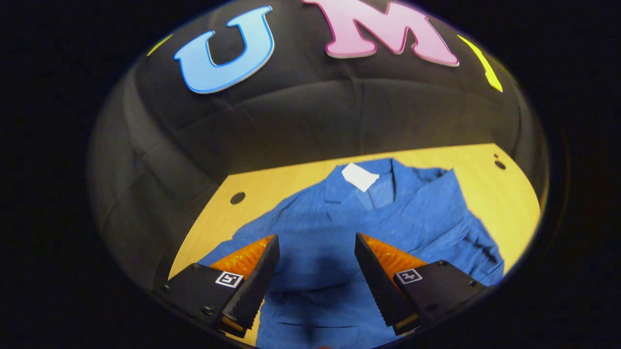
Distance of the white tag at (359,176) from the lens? Its depth is about 384 mm.
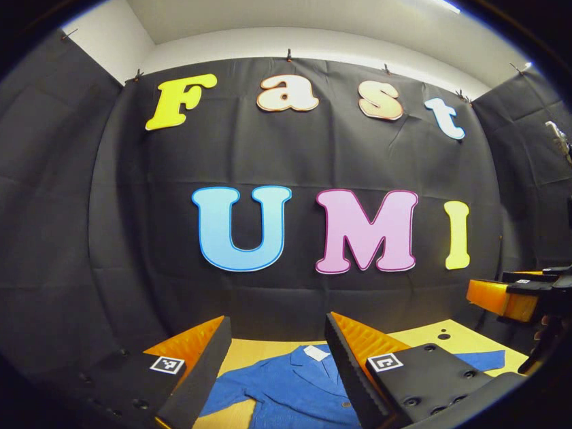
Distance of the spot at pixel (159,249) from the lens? Its depth is about 670 mm.
